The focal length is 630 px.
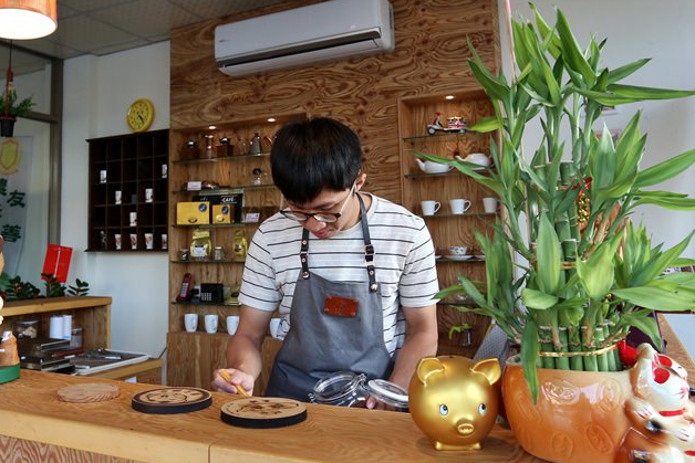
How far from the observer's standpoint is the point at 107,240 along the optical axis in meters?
5.08

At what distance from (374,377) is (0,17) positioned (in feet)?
4.64

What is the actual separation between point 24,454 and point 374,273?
3.48 ft

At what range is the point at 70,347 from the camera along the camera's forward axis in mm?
4191

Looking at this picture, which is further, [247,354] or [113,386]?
[247,354]

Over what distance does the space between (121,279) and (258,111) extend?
6.29ft

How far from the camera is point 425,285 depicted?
1.94 m

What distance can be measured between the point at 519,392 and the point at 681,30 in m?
3.37

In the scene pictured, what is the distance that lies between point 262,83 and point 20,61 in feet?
7.62

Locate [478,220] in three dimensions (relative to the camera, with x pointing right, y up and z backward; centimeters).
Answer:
(79, 8, -398)

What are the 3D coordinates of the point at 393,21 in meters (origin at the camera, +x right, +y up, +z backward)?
(0.29, 1.34, -3.95)

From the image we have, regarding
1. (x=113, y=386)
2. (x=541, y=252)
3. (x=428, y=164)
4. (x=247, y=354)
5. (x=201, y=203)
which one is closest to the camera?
(x=541, y=252)

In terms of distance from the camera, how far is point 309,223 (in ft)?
6.13

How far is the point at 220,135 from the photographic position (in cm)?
475

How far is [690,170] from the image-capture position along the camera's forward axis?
3.54 meters

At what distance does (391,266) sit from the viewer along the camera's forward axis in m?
1.93

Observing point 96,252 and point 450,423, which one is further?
point 96,252

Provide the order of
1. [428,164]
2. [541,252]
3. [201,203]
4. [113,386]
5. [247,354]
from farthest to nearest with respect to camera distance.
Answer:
[201,203], [428,164], [247,354], [113,386], [541,252]

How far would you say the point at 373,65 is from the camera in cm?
402

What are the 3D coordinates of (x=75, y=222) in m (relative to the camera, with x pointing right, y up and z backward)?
(-2.37, 0.07, -5.28)

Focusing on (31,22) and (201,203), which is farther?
(201,203)

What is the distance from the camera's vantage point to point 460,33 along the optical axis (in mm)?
3808

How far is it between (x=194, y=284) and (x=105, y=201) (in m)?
1.15
